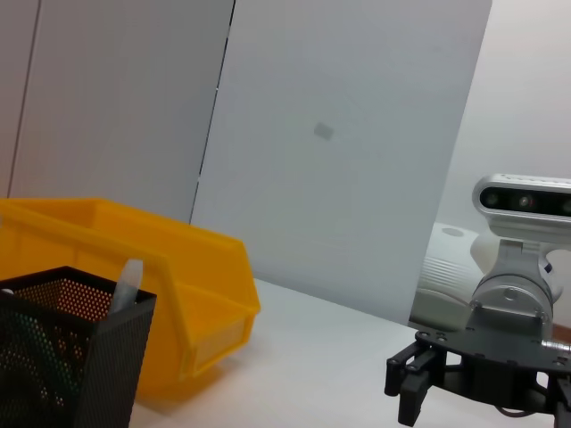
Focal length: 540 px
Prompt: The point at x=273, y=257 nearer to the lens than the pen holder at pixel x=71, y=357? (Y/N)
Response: N

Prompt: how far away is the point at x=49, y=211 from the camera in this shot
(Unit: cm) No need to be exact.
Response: Roughly 53 centimeters from the viewpoint.

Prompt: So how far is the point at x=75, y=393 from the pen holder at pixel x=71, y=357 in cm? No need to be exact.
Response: Roughly 2 centimeters in a straight line.

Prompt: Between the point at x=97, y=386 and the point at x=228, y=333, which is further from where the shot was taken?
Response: That would be the point at x=228, y=333.

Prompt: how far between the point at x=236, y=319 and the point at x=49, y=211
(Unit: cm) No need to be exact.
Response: Best guess: 21 centimeters.

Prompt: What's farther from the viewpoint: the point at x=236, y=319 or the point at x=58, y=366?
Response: The point at x=236, y=319 is further away.

